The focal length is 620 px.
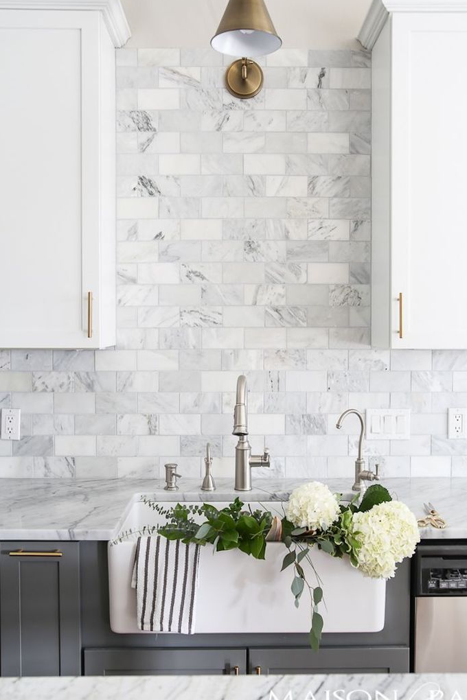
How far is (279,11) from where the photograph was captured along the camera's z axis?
233 centimetres

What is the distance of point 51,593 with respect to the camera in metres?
1.73

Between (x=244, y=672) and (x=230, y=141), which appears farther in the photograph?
(x=230, y=141)

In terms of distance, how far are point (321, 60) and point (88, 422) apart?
164 centimetres

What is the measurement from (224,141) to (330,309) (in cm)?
76

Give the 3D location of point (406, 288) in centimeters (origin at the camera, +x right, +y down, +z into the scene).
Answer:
(57, -20, 203)

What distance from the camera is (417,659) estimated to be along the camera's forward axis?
68.5 inches

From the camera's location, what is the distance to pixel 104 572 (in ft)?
5.69

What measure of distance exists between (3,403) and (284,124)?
151 centimetres

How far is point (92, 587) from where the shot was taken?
1736 mm

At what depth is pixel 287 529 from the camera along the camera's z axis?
1638mm

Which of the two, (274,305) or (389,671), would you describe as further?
(274,305)

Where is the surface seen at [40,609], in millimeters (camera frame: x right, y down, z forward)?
(-533, 717, 1729)

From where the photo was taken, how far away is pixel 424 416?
237 cm

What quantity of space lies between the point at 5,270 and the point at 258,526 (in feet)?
3.79

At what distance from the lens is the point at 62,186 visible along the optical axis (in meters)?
2.02

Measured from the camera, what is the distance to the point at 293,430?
237 centimetres

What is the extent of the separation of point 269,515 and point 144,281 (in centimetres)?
109

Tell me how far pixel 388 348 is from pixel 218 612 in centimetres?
100

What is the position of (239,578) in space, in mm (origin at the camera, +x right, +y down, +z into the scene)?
(16, 613, 1671)
